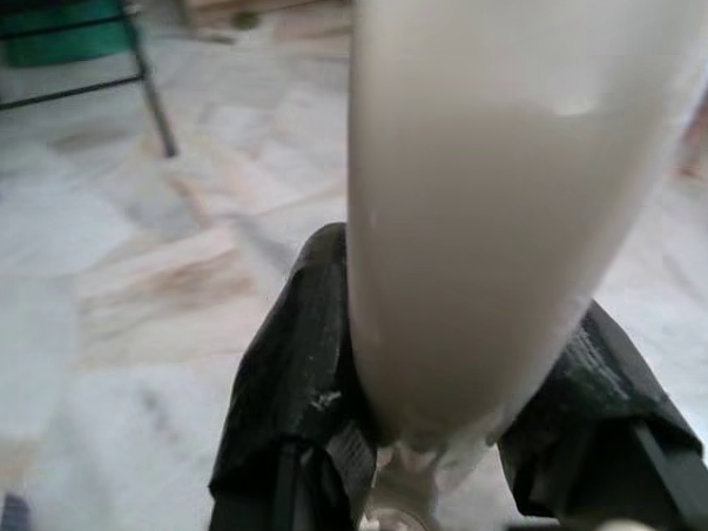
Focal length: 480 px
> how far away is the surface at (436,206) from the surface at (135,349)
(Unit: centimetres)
90.0 cm
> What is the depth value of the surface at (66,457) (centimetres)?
77.4 cm
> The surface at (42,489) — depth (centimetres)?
75.3 cm
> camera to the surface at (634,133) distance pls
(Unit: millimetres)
56 mm
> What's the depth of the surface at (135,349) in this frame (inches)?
33.6 in
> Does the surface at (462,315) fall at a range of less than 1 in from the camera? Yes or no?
No
